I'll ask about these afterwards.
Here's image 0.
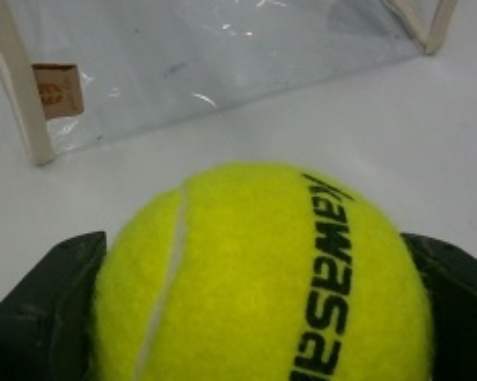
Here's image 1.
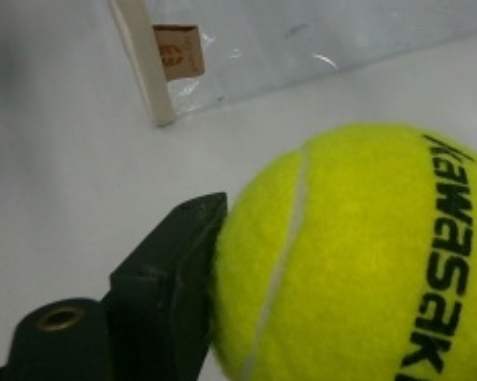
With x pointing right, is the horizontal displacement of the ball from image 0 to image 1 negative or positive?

positive

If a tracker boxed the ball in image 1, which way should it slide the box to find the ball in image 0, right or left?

left

